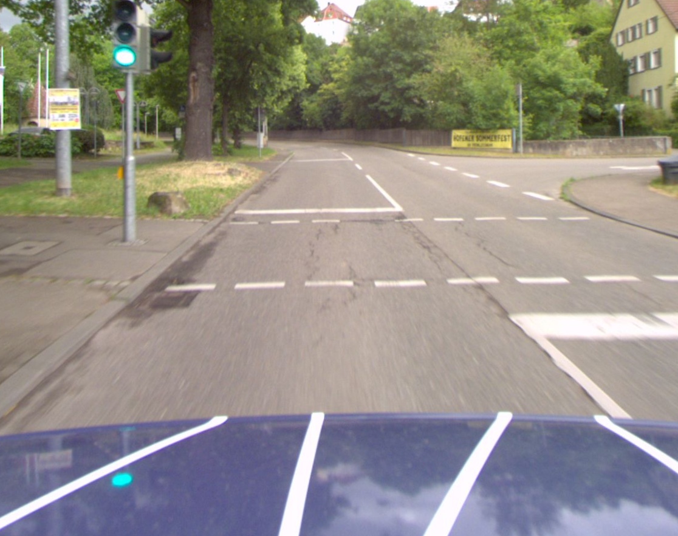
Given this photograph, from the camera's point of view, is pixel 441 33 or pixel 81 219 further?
pixel 441 33

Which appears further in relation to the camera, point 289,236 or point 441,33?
point 441,33

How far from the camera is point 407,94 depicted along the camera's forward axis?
38930mm

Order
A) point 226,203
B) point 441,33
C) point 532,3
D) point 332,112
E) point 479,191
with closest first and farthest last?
point 226,203 < point 479,191 < point 532,3 < point 441,33 < point 332,112

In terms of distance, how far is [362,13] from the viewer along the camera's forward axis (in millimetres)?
40514

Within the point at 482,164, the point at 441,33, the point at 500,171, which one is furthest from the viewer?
the point at 441,33

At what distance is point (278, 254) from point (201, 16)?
1208 centimetres

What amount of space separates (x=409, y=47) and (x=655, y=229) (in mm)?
35534

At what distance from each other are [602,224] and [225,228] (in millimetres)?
6616

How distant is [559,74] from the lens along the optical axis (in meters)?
30.9

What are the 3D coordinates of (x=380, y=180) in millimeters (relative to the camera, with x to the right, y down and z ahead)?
(1433, -3024, 18919)

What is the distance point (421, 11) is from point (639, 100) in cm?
1741

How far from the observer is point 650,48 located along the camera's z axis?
129 feet

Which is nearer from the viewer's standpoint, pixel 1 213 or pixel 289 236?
pixel 289 236

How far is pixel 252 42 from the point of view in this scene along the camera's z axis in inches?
968

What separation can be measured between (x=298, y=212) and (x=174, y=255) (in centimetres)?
432

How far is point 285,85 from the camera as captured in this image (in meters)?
25.6

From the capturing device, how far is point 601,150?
2799 centimetres

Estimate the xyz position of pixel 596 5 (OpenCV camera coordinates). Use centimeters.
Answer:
(3253, -3254, 6506)

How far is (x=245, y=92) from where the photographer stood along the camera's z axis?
27.4 m

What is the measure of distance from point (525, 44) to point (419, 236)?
32.7 m

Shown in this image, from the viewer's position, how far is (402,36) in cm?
4144

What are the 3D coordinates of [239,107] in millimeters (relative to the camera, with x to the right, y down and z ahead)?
(-5325, -8459, 28320)
